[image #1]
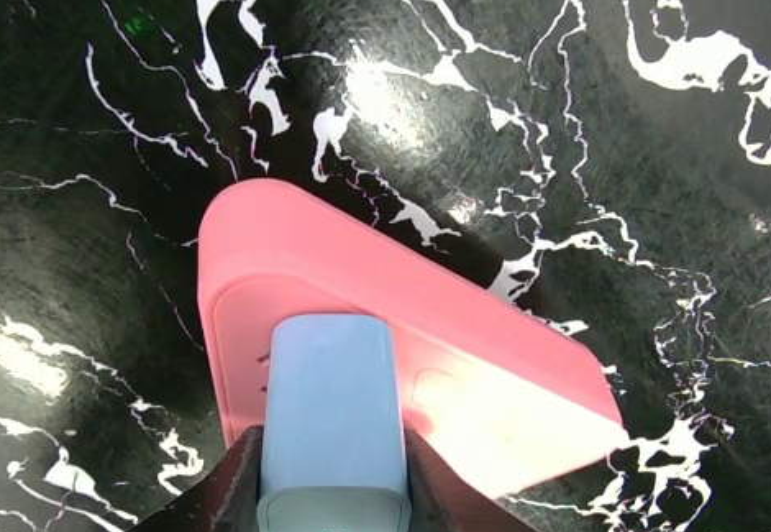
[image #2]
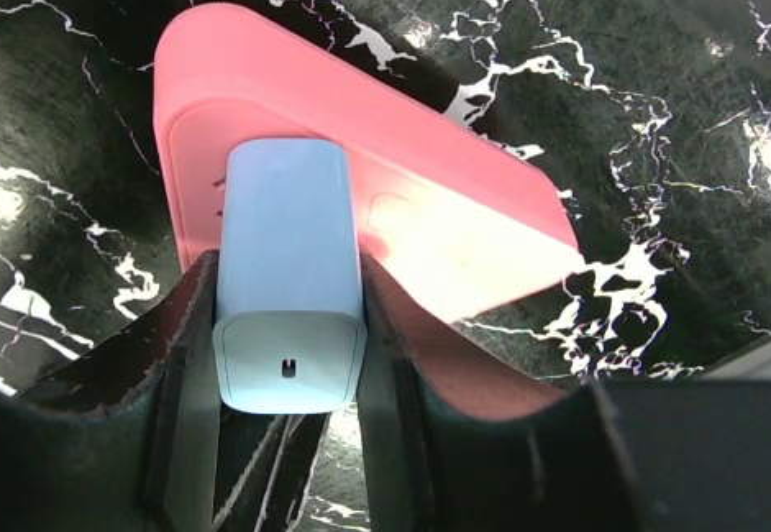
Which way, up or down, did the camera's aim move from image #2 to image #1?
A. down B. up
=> B
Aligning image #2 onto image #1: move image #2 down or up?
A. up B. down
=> B
